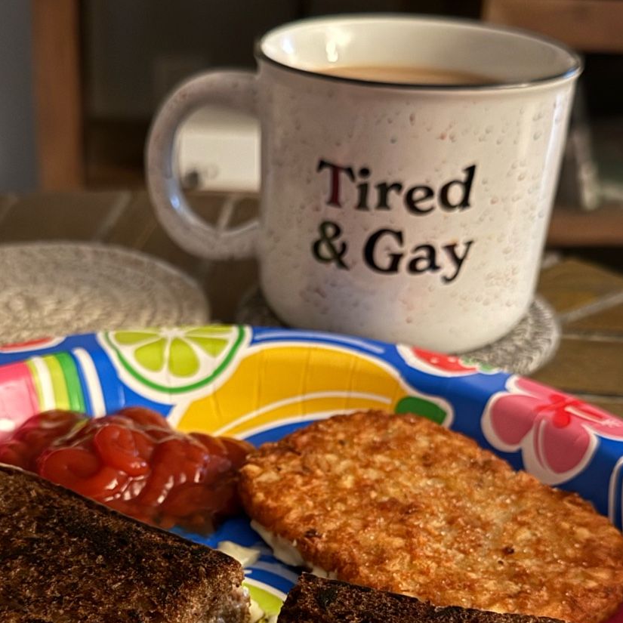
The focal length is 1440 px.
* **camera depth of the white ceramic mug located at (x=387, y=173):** 36 centimetres
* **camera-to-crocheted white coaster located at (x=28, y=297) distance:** 43 centimetres
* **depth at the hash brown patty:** 34 centimetres
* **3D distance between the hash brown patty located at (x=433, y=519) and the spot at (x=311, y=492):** 3 centimetres
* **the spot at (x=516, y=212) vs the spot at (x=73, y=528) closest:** the spot at (x=73, y=528)
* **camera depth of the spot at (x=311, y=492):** 34 centimetres
